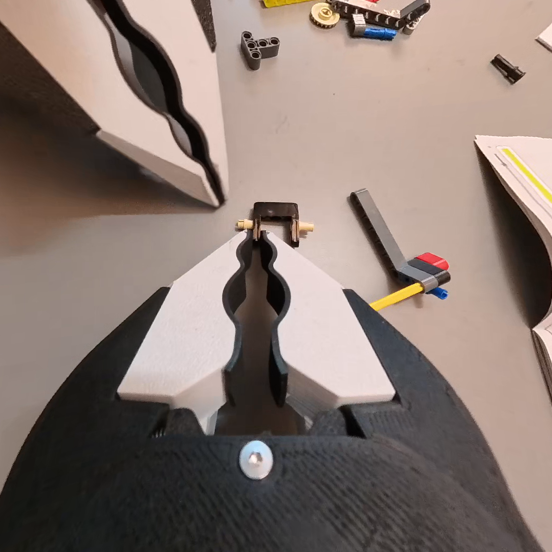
What's the difference between how far the black pin located at <506, 68> is and how far the open instruction booklet located at <543, 213> is from the camera? Tell me briefly.
About 4.6cm further away.
What distance separates the grey T-piece located at <258, 46> from the camera? Tell me briefly.
I'd say 17.2cm.
Compute the norm of the vector from the black pin located at <506, 68> to the grey beam sub-assembly located at <391, 250>. Tell me briefly.
Roughly 18.1cm.
Distance of the point at <442, 348> from camera < 40cm? Answer yes or no.
yes
Guess how far the grey beam sub-assembly located at <391, 250> is from the lens. Tell me briefly.
Maybe 16.0cm.
Could you check which is nearer to the camera, the point at <350, 326> or the small black U-shaped bracket located at <275, 210>? Tell me briefly.
The point at <350, 326> is closer.
